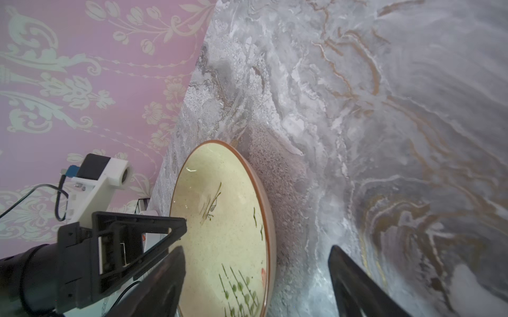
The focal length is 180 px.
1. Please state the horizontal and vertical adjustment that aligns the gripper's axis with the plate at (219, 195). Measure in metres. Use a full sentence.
The gripper should go 0.042 m to the left and 0.044 m down.
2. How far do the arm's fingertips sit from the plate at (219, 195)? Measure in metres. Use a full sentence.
The Euclidean distance from the gripper fingertips to the plate at (219, 195) is 0.121 m.
